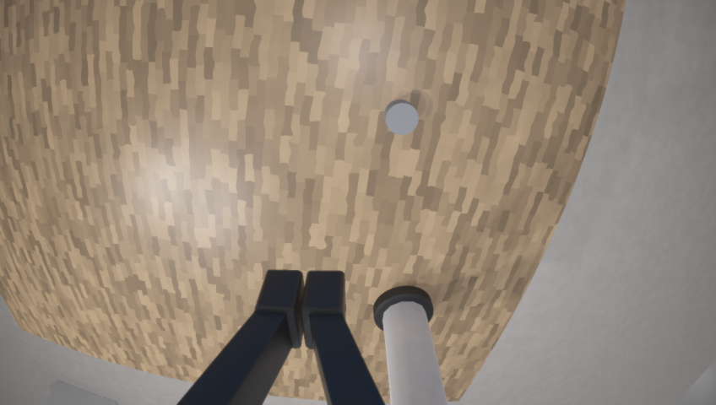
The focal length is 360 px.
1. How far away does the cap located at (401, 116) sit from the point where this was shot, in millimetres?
363 mm.
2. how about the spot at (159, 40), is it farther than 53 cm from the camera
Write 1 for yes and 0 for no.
0
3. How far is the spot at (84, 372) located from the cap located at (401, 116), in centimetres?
261.7 cm.
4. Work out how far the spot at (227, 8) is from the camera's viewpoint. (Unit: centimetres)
31.5 cm.
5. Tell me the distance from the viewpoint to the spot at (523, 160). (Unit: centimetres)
41.1 cm.
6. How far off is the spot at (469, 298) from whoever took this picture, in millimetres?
520 mm.
